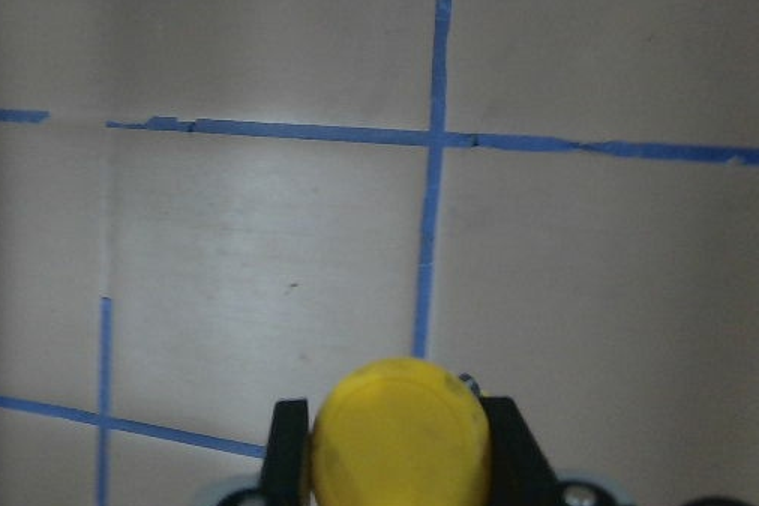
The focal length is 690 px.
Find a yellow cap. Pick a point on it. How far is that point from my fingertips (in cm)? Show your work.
Where the fingertips would meet: pixel (394, 447), depth ≈ 16.0 cm
Yellow cap: pixel (401, 434), depth ≈ 14.0 cm
Forward = object depth − fingertip depth = 14.0 − 16.0 = -2.0 cm
Right of the fingertips ≈ 0.0 cm
Down from the fingertips ≈ -1.0 cm
Distance = √(forward² + right² + down²) = √((-2.0)² + 0.0² + (-1.0)²) = 2.2 cm
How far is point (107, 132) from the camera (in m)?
0.525
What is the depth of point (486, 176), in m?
0.451
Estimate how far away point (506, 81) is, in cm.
44.1
